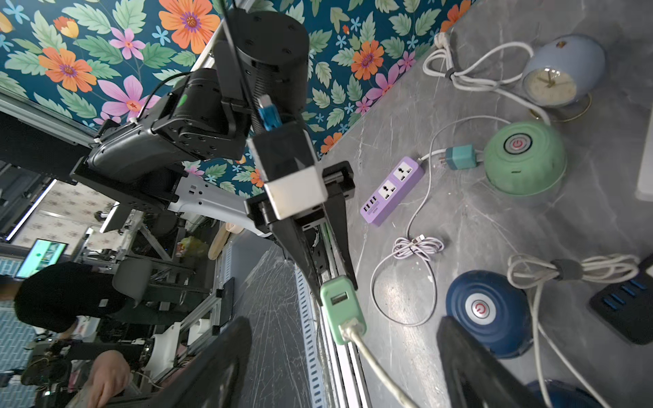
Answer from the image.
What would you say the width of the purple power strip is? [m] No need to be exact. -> Something like 0.06 m.
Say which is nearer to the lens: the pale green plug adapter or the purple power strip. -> The pale green plug adapter is nearer.
